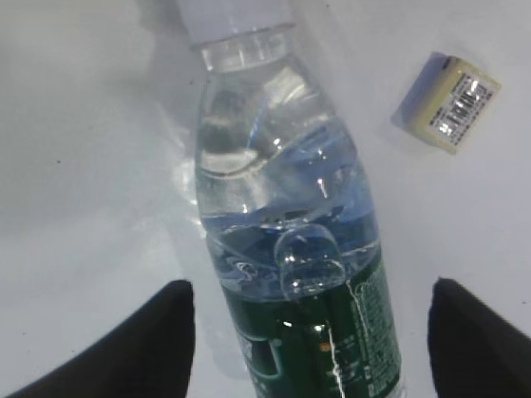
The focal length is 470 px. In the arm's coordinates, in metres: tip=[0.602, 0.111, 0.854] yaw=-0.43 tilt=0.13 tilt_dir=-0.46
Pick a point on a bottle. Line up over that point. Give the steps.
Bottle: at (286, 205)
Spot straight below the gripper: (302, 265)
Error right in the picture ≈ -0.005 m
Error up in the picture ≈ 0.019 m
Picture right, in the arm's axes = (cos(yaw), sin(yaw)) = (cos(-0.43), sin(-0.43)) = (0.909, -0.417)
Picture up, in the arm's axes = (-sin(yaw), cos(yaw)) = (0.417, 0.909)
Move = error right * picture right + error up * picture up = -0.005 * (0.909, -0.417) + 0.019 * (0.417, 0.909) = (0.003, 0.019) m
Target = tip + move = (0.602, 0.111) + (0.003, 0.019) = (0.605, 0.130) m
Distance to move = sqrt(0.003^2 + 0.019^2) = 0.019 m
Already lined up (within 0.02 m)? 0.019 < 0.02, so yes
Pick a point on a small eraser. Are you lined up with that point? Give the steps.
Small eraser: at (463, 91)
Spot straight below the gripper: (302, 265)
Error right in the picture ≈ 0.065 m
Error up in the picture ≈ 0.044 m
Picture right, in the arm's axes = (cos(yaw), sin(yaw)) = (cos(-0.43), sin(-0.43)) = (0.909, -0.417)
Picture up, in the arm's axes = (-sin(yaw), cos(yaw)) = (0.417, 0.909)
Move = error right * picture right + error up * picture up = 0.065 * (0.909, -0.417) + 0.044 * (0.417, 0.909) = (0.077, 0.013) m
Target = tip + move = (0.602, 0.111) + (0.077, 0.013) = (0.679, 0.124) m
Distance to move = sqrt(0.077^2 + 0.013^2) = 0.078 m
Lined up (within 0.02 m)? 0.078 >= 0.02, so no
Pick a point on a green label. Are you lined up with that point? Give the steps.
Green label: at (321, 352)
Spot straight below the gripper: (302, 265)
Error right in the picture ≈ 0.006 m
Error up in the picture ≈ -0.032 m
Picture right, in the arm's axes = (cos(yaw), sin(yaw)) = (cos(-0.43), sin(-0.43)) = (0.909, -0.417)
Picture up, in the arm's axes = (-sin(yaw), cos(yaw)) = (0.417, 0.909)
Move = error right * picture right + error up * picture up = 0.006 * (0.909, -0.417) + (-0.032) * (0.417, 0.909) = (-0.008, -0.032) m
Target = tip + move = (0.602, 0.111) + (-0.008, -0.032) = (0.594, 0.079) m
Distance to move = sqrt((-0.008)^2 + (-0.032)^2) = 0.033 m
Lined up (within 0.02 m)? 0.033 >= 0.02, so no
